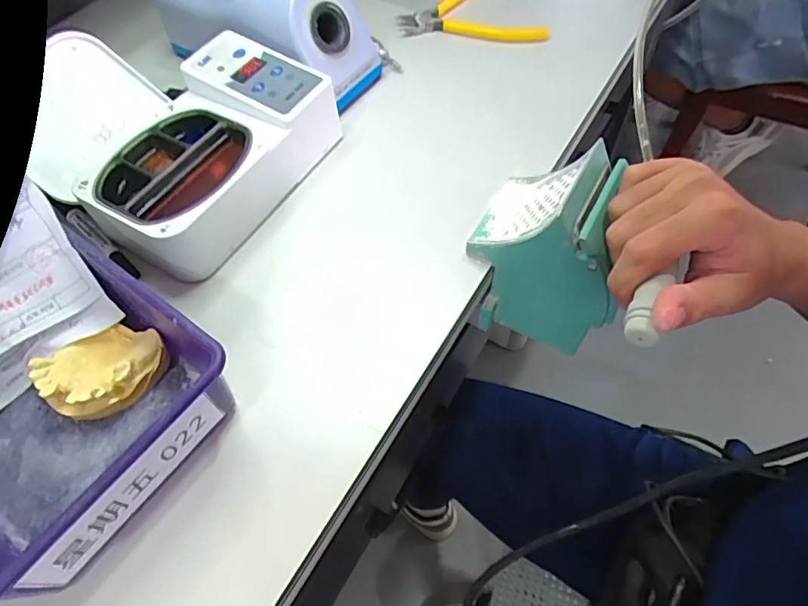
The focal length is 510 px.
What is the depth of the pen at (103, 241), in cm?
39.4
